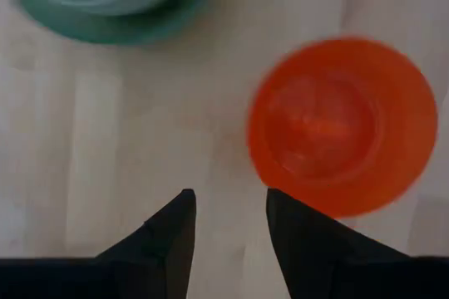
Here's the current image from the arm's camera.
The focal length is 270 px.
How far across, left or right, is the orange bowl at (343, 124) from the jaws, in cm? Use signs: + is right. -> 9.7
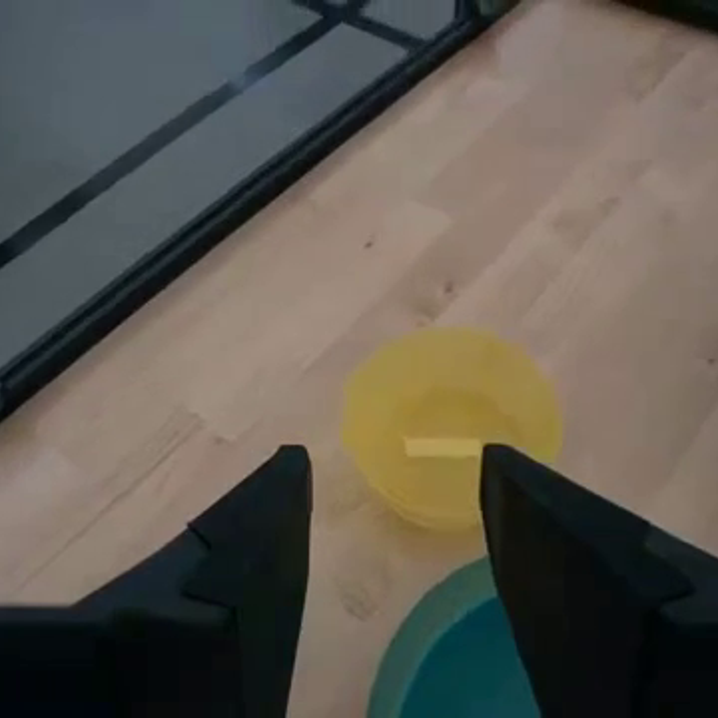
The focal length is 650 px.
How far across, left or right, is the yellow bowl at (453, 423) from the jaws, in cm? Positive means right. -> 5.7
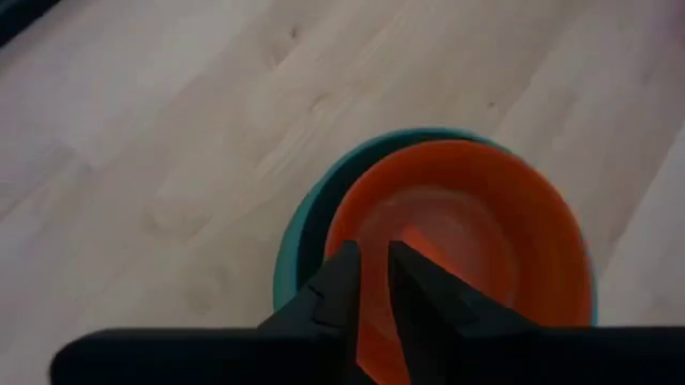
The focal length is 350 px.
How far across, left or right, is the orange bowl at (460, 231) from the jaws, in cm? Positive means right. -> 5.2
